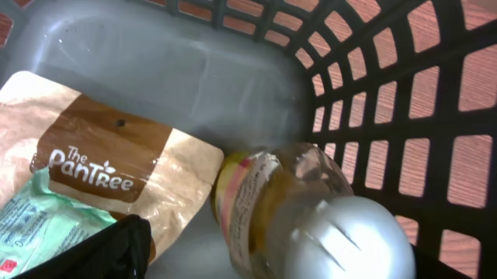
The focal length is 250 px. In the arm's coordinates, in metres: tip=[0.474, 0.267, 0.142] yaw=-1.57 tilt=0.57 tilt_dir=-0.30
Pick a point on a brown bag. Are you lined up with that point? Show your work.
Brown bag: at (130, 166)
Where the gripper would land: (246, 229)
Gap right in the image ≈ -0.065 m
Gap up in the image ≈ 0.021 m
Image right, in the arm's axes = (cos(yaw), sin(yaw)) = (cos(-1.57), sin(-1.57)) = (0.001, -1.000)
Image up, in the arm's axes = (-sin(yaw), cos(yaw)) = (1.000, 0.001)
Move = gap right × image right + gap up × image up = -0.065 × (0.001, -1.000) + 0.021 × (1.000, 0.001) = (0.021, 0.065) m
Target = tip + move = (0.474, 0.267) + (0.021, 0.065) = (0.495, 0.332) m
Length of the move = √(0.021² + 0.065²) = 0.068 m
Lined up (within 0.02 m)? 0.068 ≥ 0.02, so no
